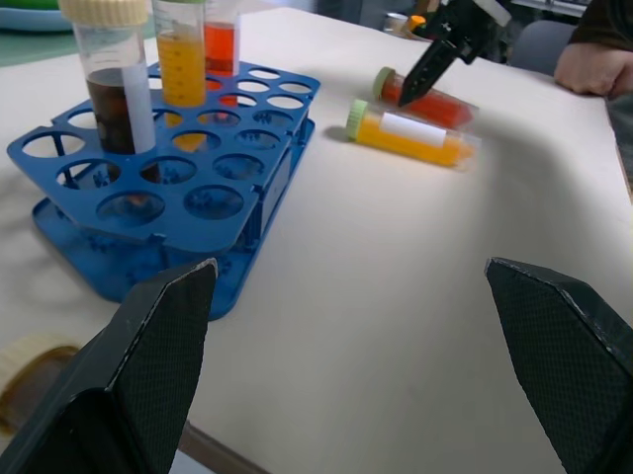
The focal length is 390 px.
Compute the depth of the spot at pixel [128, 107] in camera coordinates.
~19.3 centimetres
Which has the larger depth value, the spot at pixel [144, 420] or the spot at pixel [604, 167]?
the spot at pixel [604, 167]
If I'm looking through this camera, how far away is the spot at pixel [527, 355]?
~8.2 centimetres
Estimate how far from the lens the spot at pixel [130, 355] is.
~6.0 centimetres
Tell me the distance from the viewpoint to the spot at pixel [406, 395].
~16.8 centimetres
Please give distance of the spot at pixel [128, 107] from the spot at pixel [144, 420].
~17.3 centimetres
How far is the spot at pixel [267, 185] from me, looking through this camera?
~21.8 centimetres
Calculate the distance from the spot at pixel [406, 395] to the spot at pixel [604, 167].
~37.3 centimetres
